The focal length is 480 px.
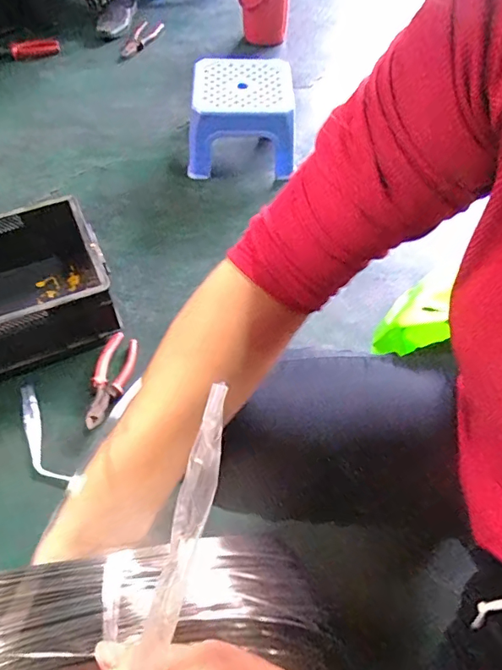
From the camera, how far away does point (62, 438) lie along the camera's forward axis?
2.353ft

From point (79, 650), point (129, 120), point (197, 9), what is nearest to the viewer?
point (79, 650)

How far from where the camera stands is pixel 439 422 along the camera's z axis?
0.450 m

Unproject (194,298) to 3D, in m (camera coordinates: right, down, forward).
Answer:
(-0.039, -0.025, 0.330)

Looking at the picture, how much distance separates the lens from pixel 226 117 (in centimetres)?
95.1

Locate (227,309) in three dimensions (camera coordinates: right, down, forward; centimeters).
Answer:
(-1.5, -1.7, 31.9)

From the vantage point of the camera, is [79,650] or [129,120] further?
[129,120]

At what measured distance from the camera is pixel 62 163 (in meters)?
1.024

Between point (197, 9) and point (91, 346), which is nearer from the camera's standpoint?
point (91, 346)

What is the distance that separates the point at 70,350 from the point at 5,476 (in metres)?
0.209

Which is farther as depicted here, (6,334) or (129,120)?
(129,120)

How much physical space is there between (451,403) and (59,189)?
89.2 centimetres

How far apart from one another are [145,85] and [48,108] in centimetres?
30.5

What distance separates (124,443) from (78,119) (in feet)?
3.394

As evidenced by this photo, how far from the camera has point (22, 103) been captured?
106.4cm

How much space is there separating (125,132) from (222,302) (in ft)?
3.237

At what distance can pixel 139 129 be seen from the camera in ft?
3.806

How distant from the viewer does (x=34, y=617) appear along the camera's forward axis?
26.6 centimetres

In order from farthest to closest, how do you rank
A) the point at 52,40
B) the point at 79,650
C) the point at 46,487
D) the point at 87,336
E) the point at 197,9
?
the point at 197,9, the point at 52,40, the point at 87,336, the point at 46,487, the point at 79,650

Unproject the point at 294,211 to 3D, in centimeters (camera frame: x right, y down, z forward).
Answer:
(2.7, -7.6, 29.7)

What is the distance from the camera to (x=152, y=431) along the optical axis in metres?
0.314

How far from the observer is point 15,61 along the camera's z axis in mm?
1254

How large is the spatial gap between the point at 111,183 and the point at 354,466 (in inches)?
32.84
